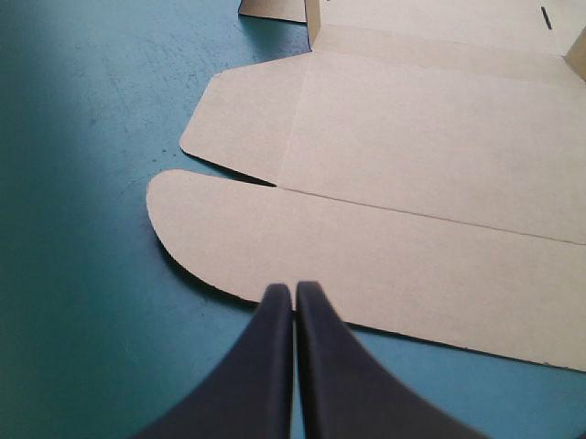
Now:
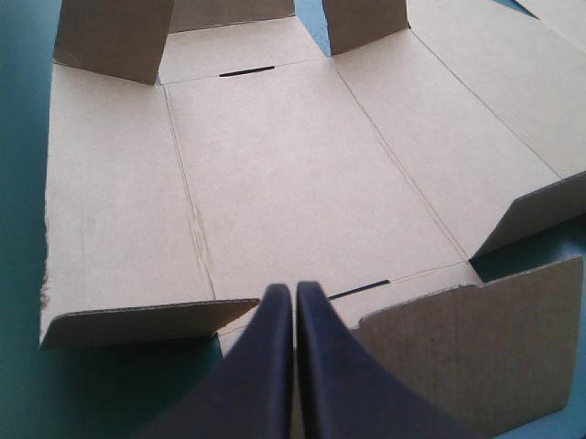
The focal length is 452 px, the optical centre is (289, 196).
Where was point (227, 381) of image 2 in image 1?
on the gripper
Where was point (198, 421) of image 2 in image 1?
on the gripper
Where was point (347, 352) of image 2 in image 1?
on the gripper
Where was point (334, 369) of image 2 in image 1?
on the gripper
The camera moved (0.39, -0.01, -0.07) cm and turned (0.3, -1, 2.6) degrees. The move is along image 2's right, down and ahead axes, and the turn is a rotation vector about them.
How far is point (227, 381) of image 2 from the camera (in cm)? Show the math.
Same point in image 1: it moves with the camera, so can't triangulate
Estimated depth ≈ 7.4 cm
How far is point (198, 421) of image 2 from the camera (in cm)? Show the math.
Same point in image 1: it moves with the camera, so can't triangulate
Estimated depth ≈ 6.2 cm
